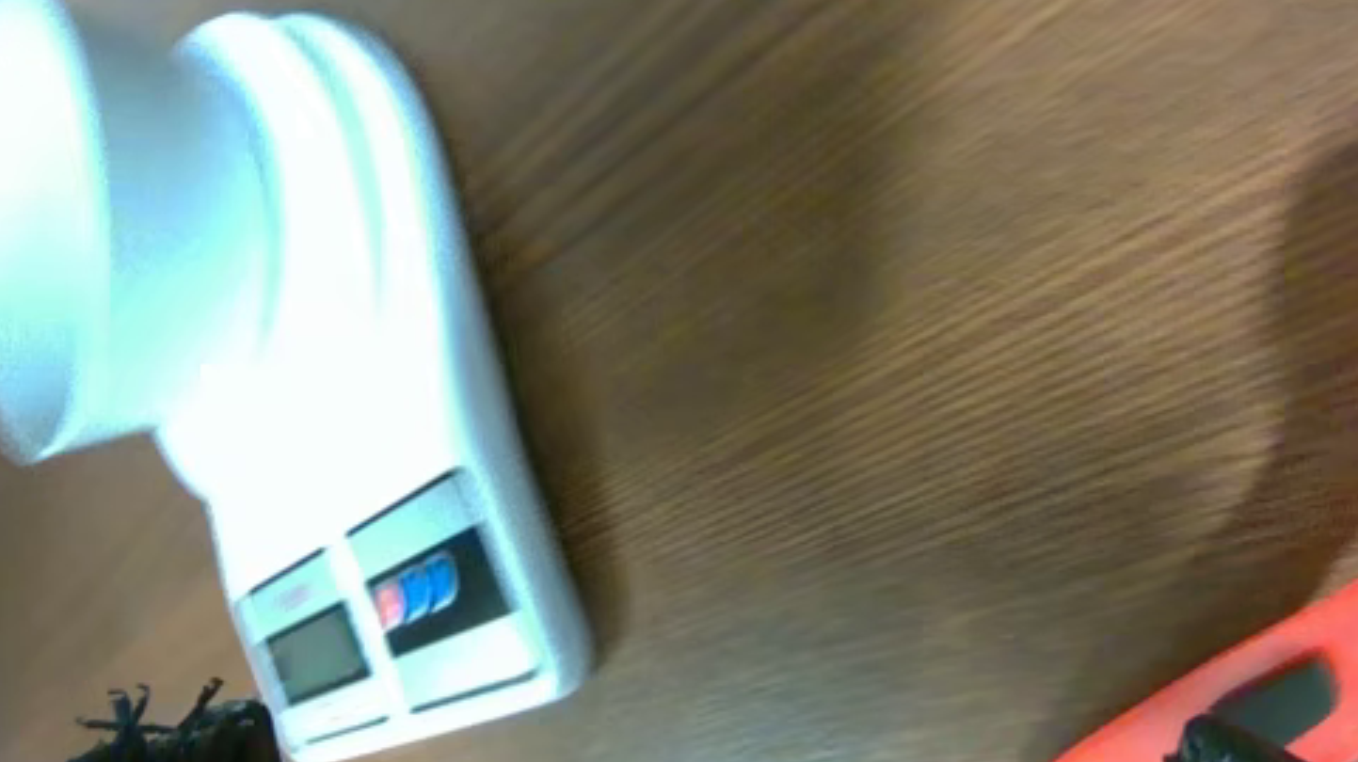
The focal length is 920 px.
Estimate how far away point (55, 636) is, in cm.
52.9
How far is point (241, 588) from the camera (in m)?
0.311
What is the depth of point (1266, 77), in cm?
13.4
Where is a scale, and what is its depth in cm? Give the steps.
Pixel: (275, 340)
Opposite edges: (139, 47), (356, 754)
Apparent size = sqrt((356 - 139)**2 + (754 - 47)**2) = 740 px
Physical size ~ 20.7 cm
Distance from the camera = focal length * physical size / apparent size = 920 * 20.7 / 740 = 25.7 cm
